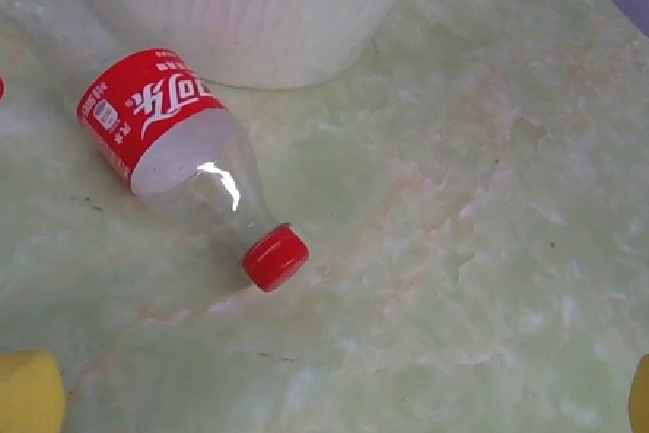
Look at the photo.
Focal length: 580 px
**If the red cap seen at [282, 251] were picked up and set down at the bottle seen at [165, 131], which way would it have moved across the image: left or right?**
Left

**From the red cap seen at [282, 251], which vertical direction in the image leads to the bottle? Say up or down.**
Up

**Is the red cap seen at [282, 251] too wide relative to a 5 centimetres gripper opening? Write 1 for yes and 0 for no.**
0

